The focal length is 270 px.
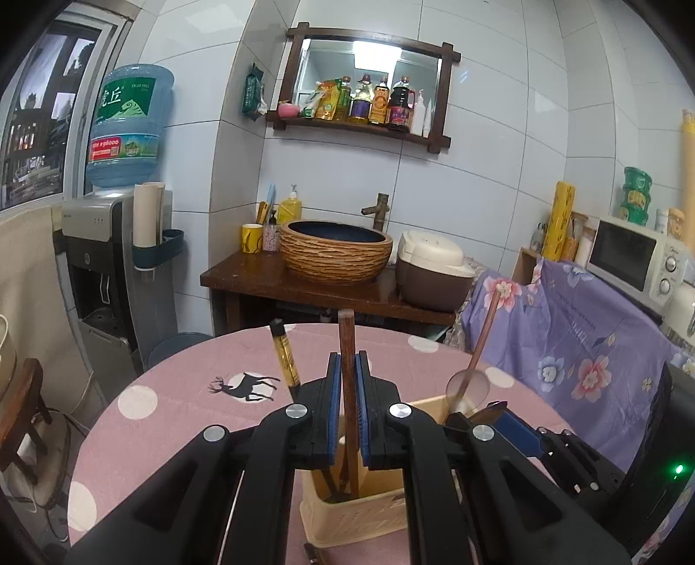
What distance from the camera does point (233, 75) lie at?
1.878 feet

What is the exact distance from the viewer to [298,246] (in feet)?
2.465

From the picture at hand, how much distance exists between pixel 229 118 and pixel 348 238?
626mm

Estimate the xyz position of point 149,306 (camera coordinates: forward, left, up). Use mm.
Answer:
(689, 645, -47)

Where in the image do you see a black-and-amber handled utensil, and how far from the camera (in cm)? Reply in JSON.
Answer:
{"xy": [285, 357], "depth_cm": 14.9}

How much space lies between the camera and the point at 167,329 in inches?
32.06

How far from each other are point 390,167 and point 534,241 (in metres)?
0.788

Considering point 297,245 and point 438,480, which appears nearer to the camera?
point 438,480

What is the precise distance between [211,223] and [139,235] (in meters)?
0.261

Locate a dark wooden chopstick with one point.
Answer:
(346, 343)

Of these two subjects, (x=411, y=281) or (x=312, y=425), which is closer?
(x=312, y=425)

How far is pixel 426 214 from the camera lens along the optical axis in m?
1.092

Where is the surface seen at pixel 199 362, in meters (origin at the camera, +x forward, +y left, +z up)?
(0.392, 0.253, -0.120)

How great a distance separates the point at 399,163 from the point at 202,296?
93.3cm

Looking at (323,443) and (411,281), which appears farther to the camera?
(411,281)

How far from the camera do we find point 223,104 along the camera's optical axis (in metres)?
0.593

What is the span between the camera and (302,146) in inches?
39.32

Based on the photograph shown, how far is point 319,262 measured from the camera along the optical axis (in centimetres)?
74.8

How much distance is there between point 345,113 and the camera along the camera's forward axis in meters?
0.883
